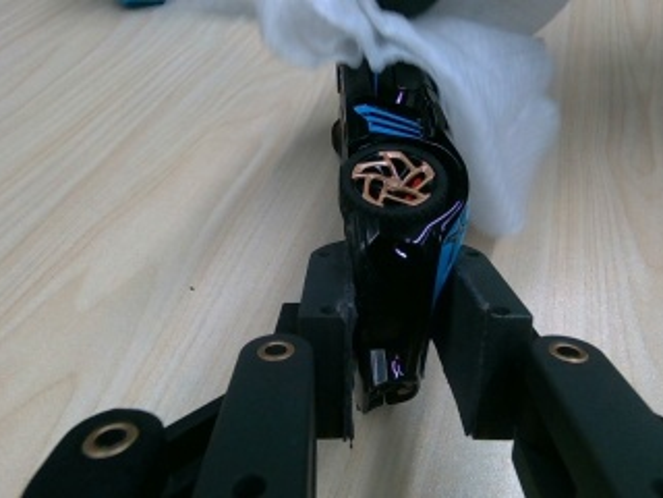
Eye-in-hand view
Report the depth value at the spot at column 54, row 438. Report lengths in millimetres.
126
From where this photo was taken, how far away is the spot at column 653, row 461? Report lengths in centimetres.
5
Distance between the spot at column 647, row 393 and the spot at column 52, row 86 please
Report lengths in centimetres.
28
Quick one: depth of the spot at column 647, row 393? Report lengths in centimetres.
12
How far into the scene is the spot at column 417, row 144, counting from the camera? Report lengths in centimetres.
8
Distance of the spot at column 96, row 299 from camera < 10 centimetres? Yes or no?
No
